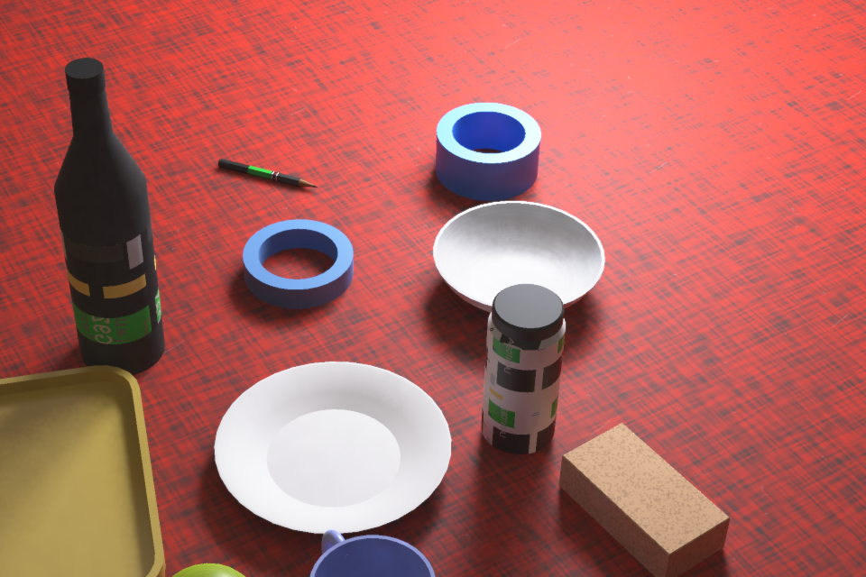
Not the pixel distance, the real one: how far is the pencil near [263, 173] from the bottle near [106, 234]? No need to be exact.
35 centimetres
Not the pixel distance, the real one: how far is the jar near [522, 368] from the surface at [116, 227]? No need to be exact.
35 centimetres
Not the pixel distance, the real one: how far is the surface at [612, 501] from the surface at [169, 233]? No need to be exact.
55 centimetres
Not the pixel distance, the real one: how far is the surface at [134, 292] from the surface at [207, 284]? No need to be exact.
16 centimetres
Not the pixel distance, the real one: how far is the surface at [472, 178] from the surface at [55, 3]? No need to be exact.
61 centimetres
